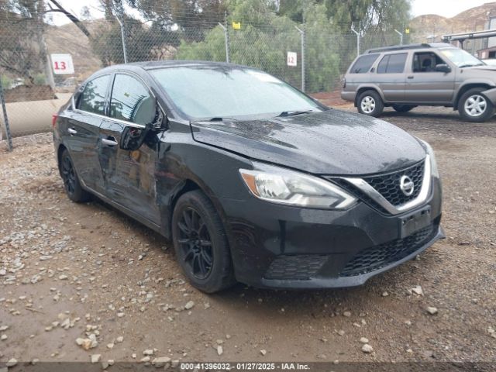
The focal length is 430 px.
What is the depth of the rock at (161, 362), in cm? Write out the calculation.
Opposite edges: (151, 363), (170, 360)
Physical span ~ 10.8 cm
Span in pixels = sqrt((170 - 151)**2 + (363 - 360)**2) = 19 px
Distance from the camera = focal length * physical span / span in pixels = 430 * 10.8 / 19 = 244.4 cm
